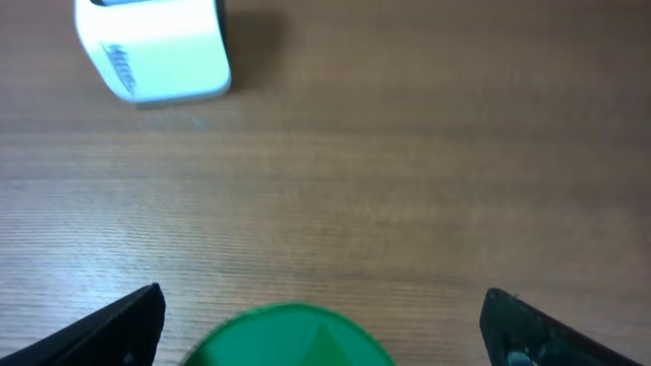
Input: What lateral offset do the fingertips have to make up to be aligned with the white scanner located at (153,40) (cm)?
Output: left 11.3 cm
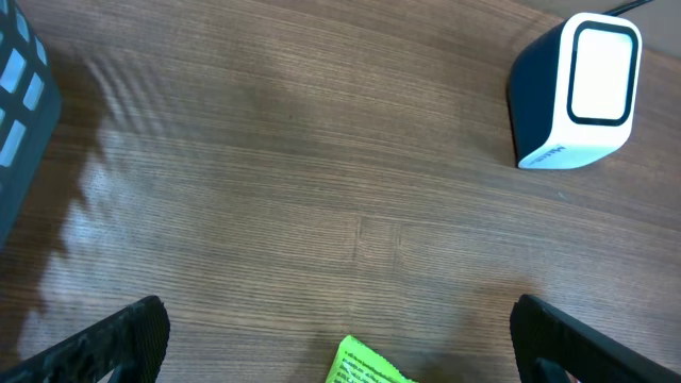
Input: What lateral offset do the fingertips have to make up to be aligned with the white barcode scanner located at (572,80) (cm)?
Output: right 19.6 cm
